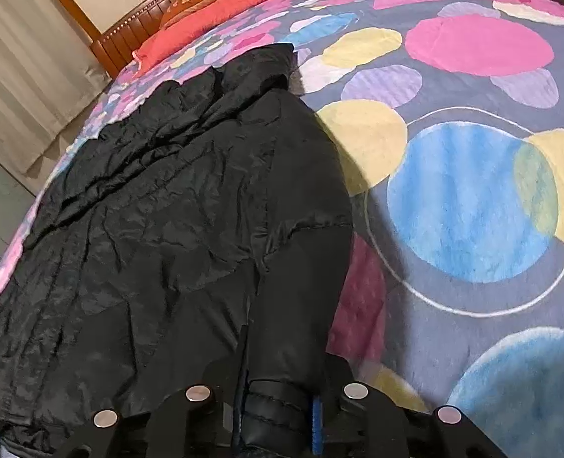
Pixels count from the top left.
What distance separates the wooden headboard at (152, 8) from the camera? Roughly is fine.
54 in
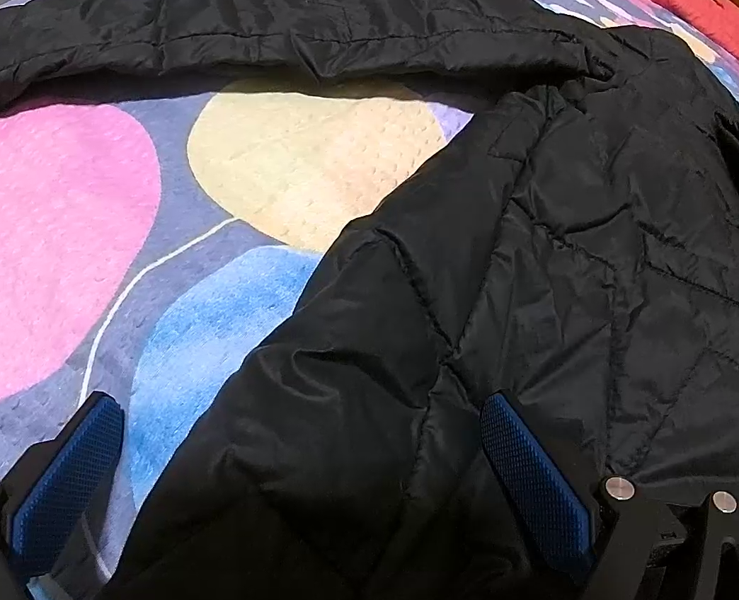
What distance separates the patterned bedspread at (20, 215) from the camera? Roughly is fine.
4 in
